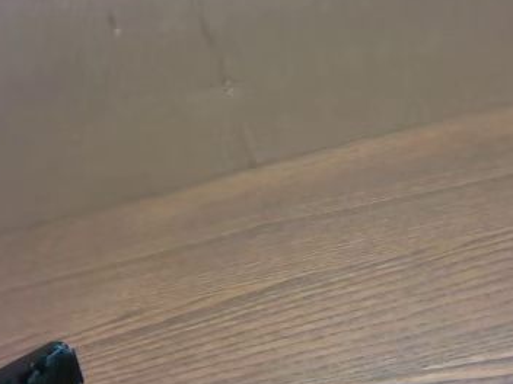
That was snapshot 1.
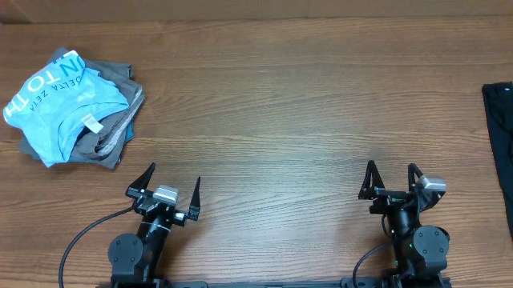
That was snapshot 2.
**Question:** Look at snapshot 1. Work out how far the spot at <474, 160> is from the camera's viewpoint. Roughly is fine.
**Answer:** approximately 483mm

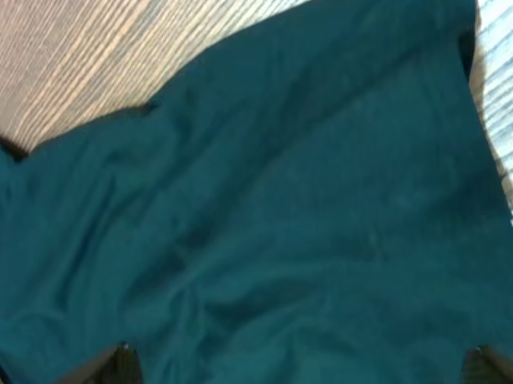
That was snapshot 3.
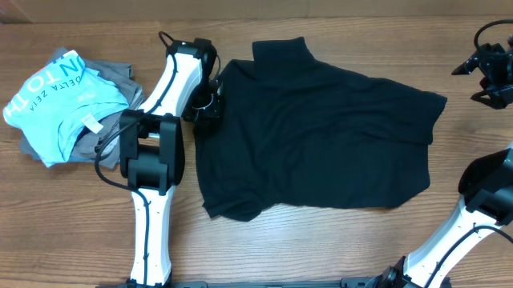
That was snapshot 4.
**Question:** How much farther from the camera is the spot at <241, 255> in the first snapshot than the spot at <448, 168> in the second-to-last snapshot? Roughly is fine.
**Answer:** 208mm

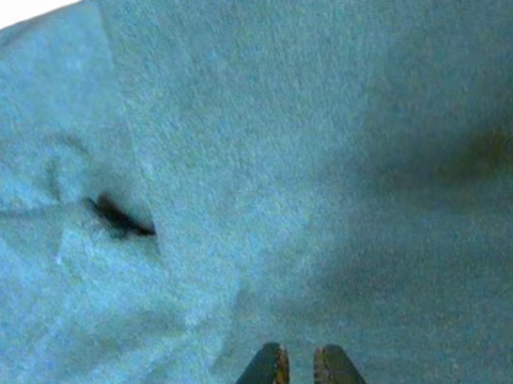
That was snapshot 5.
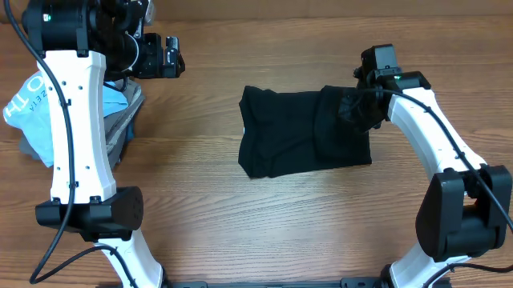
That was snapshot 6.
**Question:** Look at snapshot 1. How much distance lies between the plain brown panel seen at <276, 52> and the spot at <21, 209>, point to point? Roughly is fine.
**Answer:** approximately 431mm

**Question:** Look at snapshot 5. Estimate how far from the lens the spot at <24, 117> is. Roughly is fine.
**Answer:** approximately 198mm

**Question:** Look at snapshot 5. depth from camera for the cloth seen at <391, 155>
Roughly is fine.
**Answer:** approximately 145mm

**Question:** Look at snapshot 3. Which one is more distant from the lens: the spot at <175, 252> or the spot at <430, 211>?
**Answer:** the spot at <175, 252>

